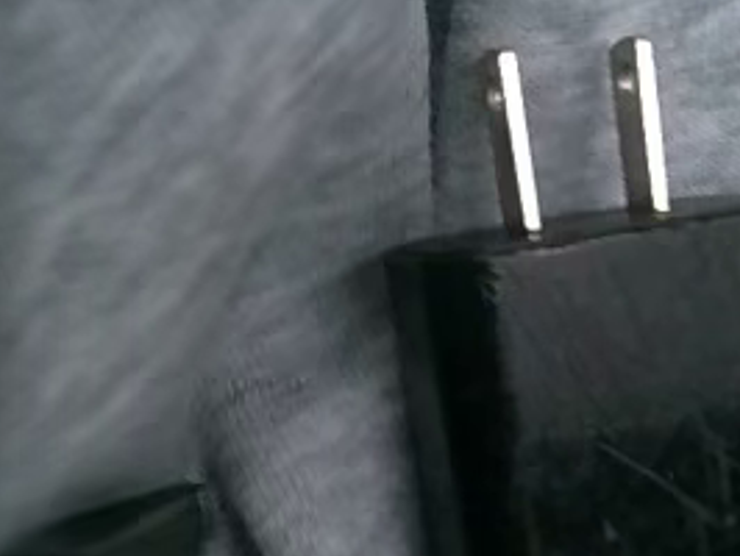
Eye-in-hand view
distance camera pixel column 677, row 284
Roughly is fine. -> 9 centimetres
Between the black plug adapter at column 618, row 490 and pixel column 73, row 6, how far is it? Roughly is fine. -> 6 centimetres
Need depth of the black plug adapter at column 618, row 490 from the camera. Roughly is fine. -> 9 centimetres
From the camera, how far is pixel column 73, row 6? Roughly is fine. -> 8 centimetres
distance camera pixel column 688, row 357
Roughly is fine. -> 9 centimetres
